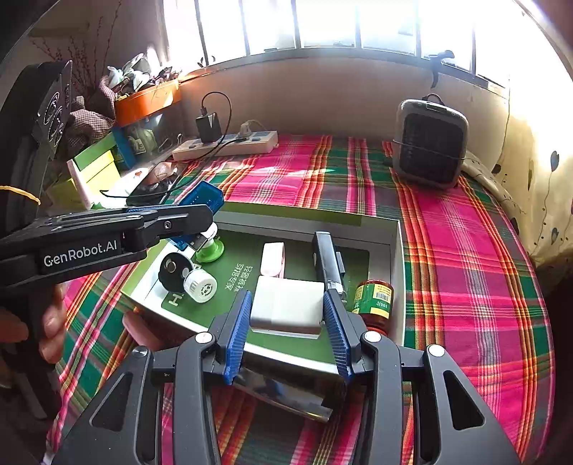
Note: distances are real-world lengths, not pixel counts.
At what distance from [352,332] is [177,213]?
0.115 meters

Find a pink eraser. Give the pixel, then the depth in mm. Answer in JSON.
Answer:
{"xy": [141, 330], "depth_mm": 152}

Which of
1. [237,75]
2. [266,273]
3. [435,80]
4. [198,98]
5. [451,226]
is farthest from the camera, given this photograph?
[198,98]

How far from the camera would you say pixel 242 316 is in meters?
0.096

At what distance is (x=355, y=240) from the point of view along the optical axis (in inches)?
8.85

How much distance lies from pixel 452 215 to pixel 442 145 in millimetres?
104

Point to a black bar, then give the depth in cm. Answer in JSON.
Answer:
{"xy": [326, 258], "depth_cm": 18.2}

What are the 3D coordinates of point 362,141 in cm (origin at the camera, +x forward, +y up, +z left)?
(44.0, 22.4, -17.6)

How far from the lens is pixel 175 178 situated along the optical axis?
1.249 feet

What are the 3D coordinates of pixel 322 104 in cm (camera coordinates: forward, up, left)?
(44.8, 32.2, -9.0)

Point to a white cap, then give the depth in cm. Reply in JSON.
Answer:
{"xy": [201, 286], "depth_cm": 18.0}

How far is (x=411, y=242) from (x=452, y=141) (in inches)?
6.83

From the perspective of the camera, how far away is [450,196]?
0.912 ft

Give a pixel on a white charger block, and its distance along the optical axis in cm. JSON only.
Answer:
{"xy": [286, 305], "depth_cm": 11.9}

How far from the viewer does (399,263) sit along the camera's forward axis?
0.554 feet

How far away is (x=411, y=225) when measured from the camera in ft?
0.787

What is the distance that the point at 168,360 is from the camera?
0.067 metres

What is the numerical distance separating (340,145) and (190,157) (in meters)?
0.342

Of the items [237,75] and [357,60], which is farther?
[237,75]

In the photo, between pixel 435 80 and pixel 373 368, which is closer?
pixel 373 368

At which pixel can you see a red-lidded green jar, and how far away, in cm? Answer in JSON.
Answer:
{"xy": [374, 302], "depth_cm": 14.4}

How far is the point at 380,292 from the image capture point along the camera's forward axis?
0.149m
